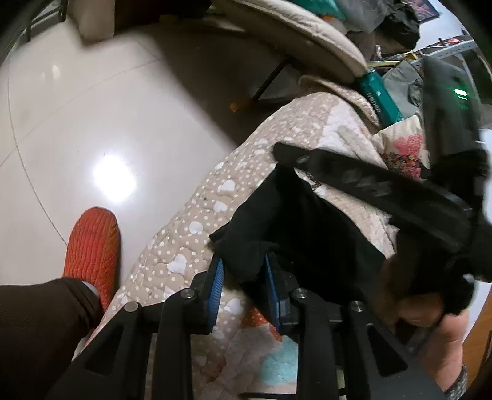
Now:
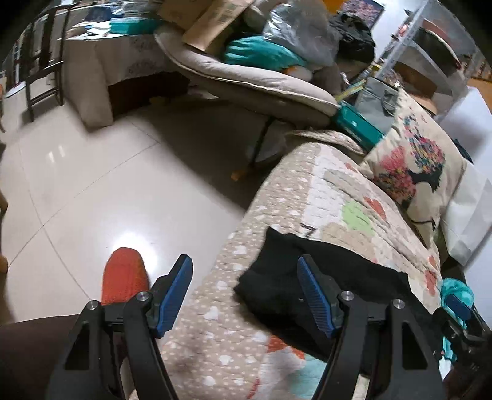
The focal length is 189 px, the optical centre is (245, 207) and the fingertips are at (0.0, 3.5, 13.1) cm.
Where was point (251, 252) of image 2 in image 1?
[241, 191]
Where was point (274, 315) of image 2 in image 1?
[253, 283]
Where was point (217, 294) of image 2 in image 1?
[188, 239]
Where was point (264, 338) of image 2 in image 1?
[240, 309]
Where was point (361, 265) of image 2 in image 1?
[357, 240]
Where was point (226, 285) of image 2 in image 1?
[202, 228]
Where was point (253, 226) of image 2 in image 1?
[248, 160]
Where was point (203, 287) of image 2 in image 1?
[172, 226]
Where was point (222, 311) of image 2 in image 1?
[192, 263]
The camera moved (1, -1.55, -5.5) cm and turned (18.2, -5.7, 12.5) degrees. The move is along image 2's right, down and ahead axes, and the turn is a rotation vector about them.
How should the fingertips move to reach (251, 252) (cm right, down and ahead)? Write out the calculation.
Match in image 1: (241, 191)
Lens distortion: small
Without the rotation = (241, 191) rotated by (-18.2, 5.7, -12.5) degrees = (263, 251)
Parallax in x = 263 - 251 = 12 px
Pixels from centre = 263 - 245 = 18 px
Depth = (focal length × move right - pixels from centre × move ahead) / parallax = (189 × 1 - 18 × (-5.5)) / 12 = (189 - (-99)) / 12 = 288 / 12 = 24.0 cm
Right of the camera ≈ 0.8 cm
Down from the camera ≈ 5.9 cm
Offset = (right, down, depth) - fingertips = (0.8, 5.9, 24.0) - (0.0, 3.5, 13.1) = (0.8, 2.4, 10.9) cm
Between the fingers? no
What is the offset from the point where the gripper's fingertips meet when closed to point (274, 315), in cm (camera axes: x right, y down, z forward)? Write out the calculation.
Match in image 1: (253, 283)
Lens distortion: too large to triangulate
Depth ≈ 15.5 cm
Right of the camera ≈ 2.7 cm
Down from the camera ≈ 10.2 cm
Offset = (right, down, depth) - fingertips = (2.7, 10.2, 15.5) - (0.0, 3.5, 13.1) = (2.7, 6.7, 2.4) cm
Between the fingers? no
